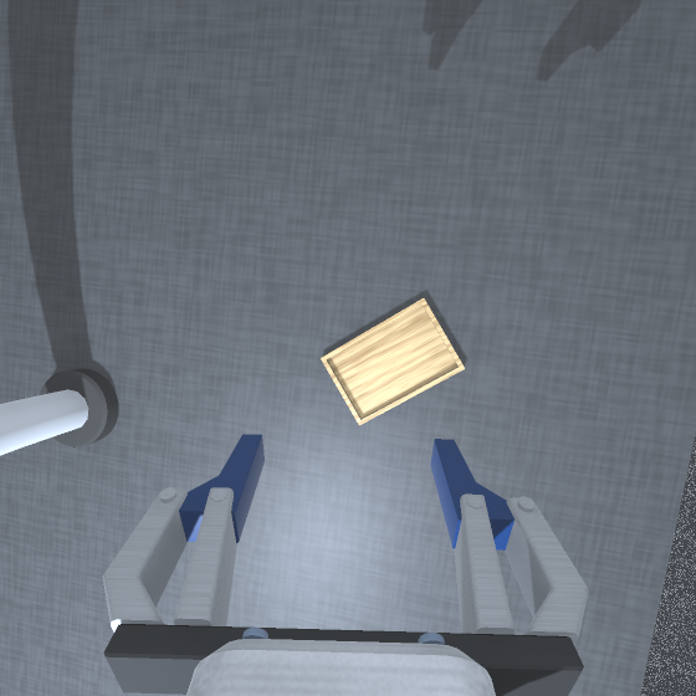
Operator: what is distance of the tray seen at (392, 362) to the camera
I need it in centimetres. Just the number.
Robot: 37.7
Operator: From the camera's viewpoint, is point (160, 332) closer in than point (521, 180)? (yes/no)
Robot: no
Operator: depth of point (256, 213)
I need it in centimetres. Just the number.
Robot: 39.0
Operator: what is distance of point (398, 192) to the camera
I need it in centimetres. Just the number.
Robot: 36.7
Operator: What's the camera depth reading for point (553, 439), in centimetres? Just the number.
Robot: 36.2
Operator: In this picture, how far from the camera is point (68, 589), in centimetres? Just the number.
Robot: 45.7
Operator: In this image, is point (93, 126) over 20 centimetres away from the camera? (yes/no)
Robot: yes
